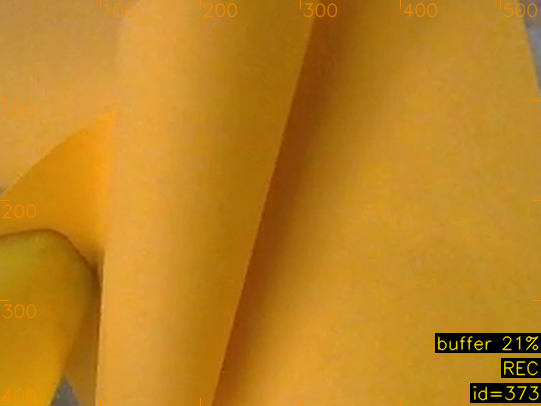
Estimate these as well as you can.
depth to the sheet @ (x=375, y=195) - 7.4 centimetres.
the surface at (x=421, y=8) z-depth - 6.5 centimetres.
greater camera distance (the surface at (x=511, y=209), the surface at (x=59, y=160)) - The surface at (x=59, y=160).
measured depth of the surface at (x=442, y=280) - 7.2 centimetres.
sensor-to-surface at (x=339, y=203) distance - 7.7 centimetres.
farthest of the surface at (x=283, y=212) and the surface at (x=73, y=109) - The surface at (x=73, y=109).
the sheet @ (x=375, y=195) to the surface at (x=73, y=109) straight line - 5.4 centimetres.
